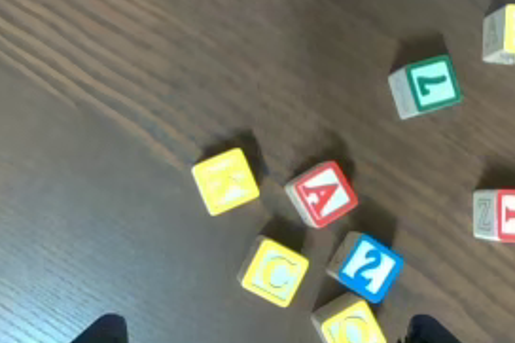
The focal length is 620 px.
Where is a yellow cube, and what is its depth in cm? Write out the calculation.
Location: (224, 177)
Edge pixels: (215, 156), (235, 205)
Span in pixels = √((235 - 215)² + (205 - 156)²) = 53 px
Physical span ≈ 3.0 cm
Distance = focal length × physical span / span in pixels = 620 × 3.0 / 53 = 35.1 cm
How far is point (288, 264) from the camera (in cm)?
34.8
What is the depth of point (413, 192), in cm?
39.2
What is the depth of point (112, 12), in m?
0.380
